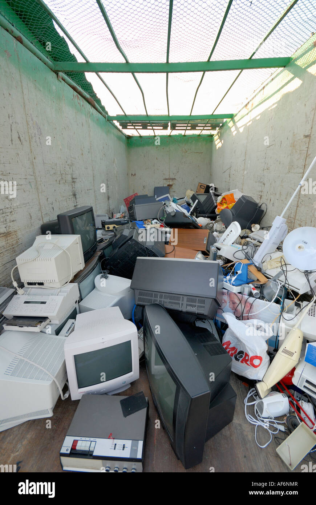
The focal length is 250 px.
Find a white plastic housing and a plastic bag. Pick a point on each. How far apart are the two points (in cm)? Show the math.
White plastic housing: pixel (282, 362), depth: about 111.0 cm
Plastic bag: pixel (247, 346), depth: about 118.3 cm
Offset across the image: about 13.2 cm
Depth offset = 118.3 - 111.0 = 7.3 cm
Distance = sqrt(offset across the image^2 + depth offset^2) = sqrt(13.2^2 + 7.3^2) = 15.1 cm
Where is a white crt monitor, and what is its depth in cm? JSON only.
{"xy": [101, 353], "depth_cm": 104.9}
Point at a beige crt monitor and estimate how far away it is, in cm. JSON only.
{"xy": [51, 260], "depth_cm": 123.2}
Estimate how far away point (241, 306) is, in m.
1.453
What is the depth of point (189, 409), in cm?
75.5
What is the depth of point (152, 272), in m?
1.339
